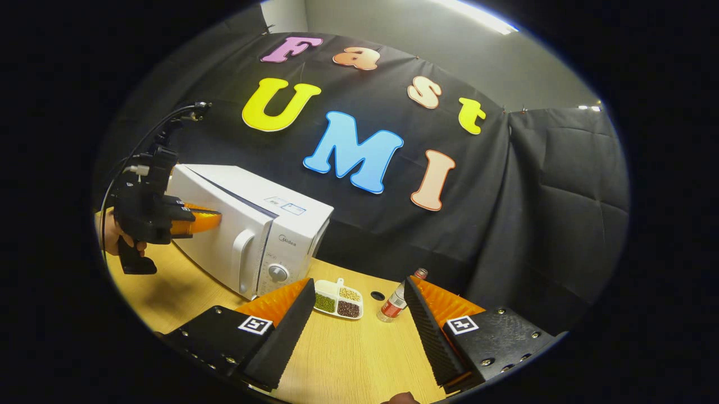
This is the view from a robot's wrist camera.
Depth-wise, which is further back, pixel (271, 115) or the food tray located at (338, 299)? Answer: pixel (271, 115)
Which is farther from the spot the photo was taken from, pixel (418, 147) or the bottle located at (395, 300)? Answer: pixel (418, 147)
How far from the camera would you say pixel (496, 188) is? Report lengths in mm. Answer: 721
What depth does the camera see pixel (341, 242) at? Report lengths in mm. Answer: 728
